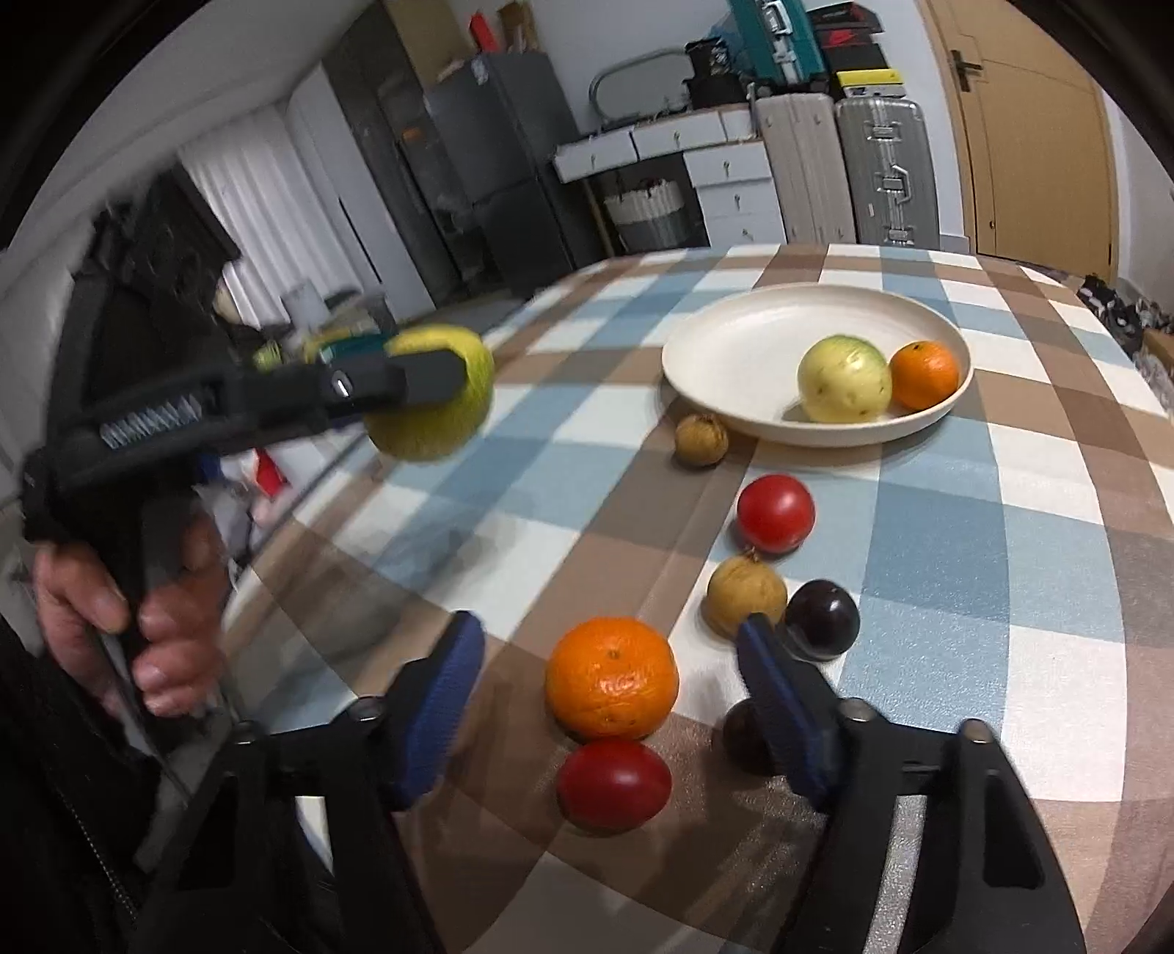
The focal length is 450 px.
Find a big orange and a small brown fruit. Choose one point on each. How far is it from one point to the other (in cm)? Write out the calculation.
Big orange: at (611, 677), depth ≈ 13.5 cm
Small brown fruit: at (701, 439), depth ≈ 23.2 cm
Offset in the image plane ≈ 10.2 cm
Depth offset = 23.2 − 13.5 = 9.7 cm
Straight-line distance = √(offset in the image plane² + depth offset²) = √(10.2² + 9.7²) = 14.1 cm
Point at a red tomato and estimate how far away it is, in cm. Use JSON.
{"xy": [613, 784], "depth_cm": 11.6}
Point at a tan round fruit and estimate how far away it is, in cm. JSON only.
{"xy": [747, 595], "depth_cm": 15.2}
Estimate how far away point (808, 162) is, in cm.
132.7
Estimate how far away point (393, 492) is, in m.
0.34
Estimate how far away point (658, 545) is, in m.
0.22
